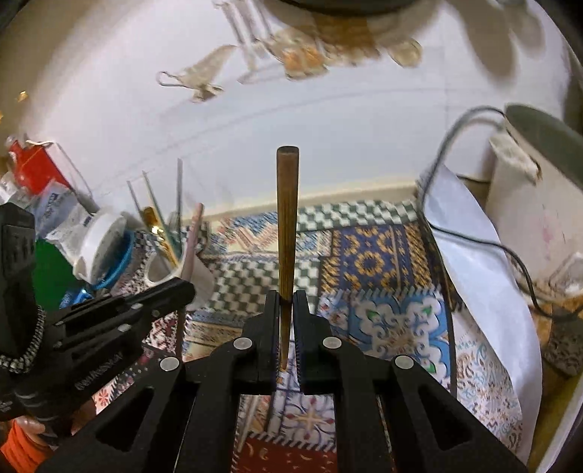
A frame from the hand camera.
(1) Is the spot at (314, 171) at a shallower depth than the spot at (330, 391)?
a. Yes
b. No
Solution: b
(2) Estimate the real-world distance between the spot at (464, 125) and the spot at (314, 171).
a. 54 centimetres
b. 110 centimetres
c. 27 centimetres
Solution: c
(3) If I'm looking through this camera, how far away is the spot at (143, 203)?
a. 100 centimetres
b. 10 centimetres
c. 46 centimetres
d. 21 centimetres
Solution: c
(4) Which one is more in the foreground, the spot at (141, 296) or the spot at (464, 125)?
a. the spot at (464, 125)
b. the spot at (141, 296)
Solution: b
